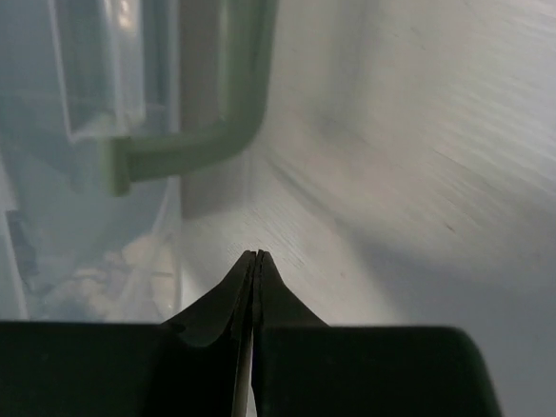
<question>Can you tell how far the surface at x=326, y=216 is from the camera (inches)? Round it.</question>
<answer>About 8 in</answer>
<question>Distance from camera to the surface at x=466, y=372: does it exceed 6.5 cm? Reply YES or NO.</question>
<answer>NO</answer>
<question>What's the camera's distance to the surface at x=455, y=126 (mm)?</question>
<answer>About 135 mm</answer>
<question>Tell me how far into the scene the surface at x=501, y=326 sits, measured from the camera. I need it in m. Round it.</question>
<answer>About 0.14 m</answer>
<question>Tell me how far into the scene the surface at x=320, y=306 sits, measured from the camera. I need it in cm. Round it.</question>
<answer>About 22 cm</answer>
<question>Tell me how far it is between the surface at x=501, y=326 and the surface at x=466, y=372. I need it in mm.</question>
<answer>About 133 mm</answer>
